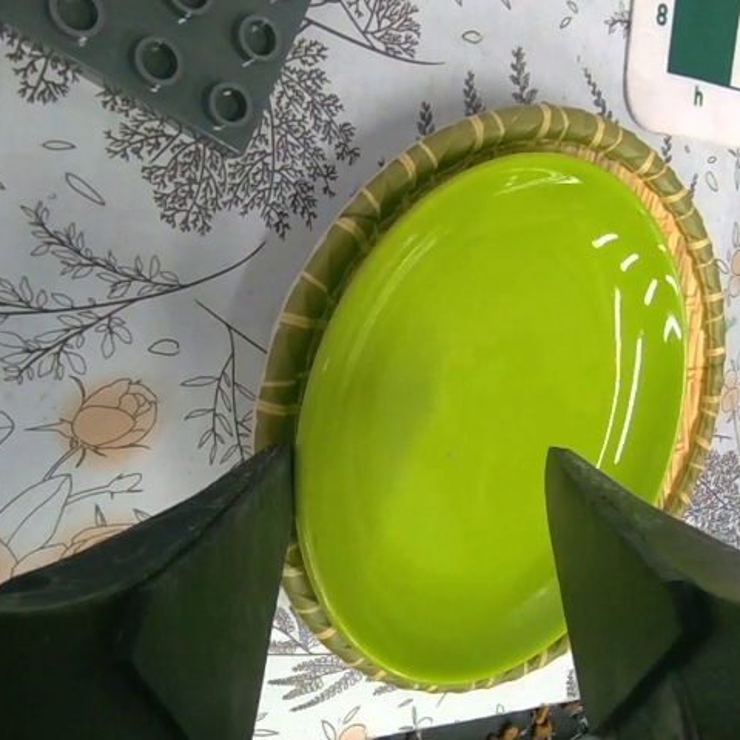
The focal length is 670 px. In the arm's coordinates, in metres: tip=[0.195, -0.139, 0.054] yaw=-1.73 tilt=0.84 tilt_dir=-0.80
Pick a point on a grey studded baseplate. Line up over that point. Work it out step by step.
Grey studded baseplate: pixel (187, 54)
Spot straight below the gripper: (368, 433)
Gap right in the image ≈ -0.035 m
Gap up in the image ≈ 0.087 m
Image right, in the arm's axes = (cos(yaw), sin(yaw)) = (cos(-1.73), sin(-1.73)) = (-0.159, -0.987)
Image up, in the arm's axes = (-sin(yaw), cos(yaw)) = (0.987, -0.159)
Move = gap right · image right + gap up · image up = -0.035 · (-0.159, -0.987) + 0.087 · (0.987, -0.159) = (0.091, 0.021) m
New position = tip + move = (0.195, -0.139) + (0.091, 0.021) = (0.286, -0.118) m
Length of the move = √(0.091² + 0.021²) = 0.093 m
Lined up before the move (within 0.02 m)? 0.093 ≥ 0.02, so no
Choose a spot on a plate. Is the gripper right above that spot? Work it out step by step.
Plate: pixel (500, 353)
Spot straight below the gripper: (368, 433)
Gap right in the image ≈ 0.046 m
Gap up in the image ≈ 0.015 m
Image right, in the arm's axes = (cos(yaw), sin(yaw)) = (cos(-1.73), sin(-1.73)) = (-0.159, -0.987)
Image up, in the arm's axes = (-sin(yaw), cos(yaw)) = (0.987, -0.159)
Move = gap right · image right + gap up · image up = 0.046 · (-0.159, -0.987) + 0.015 · (0.987, -0.159) = (0.007, -0.048) m
New position = tip + move = (0.195, -0.139) + (0.007, -0.048) = (0.202, -0.187) m
Length of the move = √(0.007² + (-0.048)²) = 0.049 m
Lined up (within 0.02 m)? 0.049 ≥ 0.02, so no
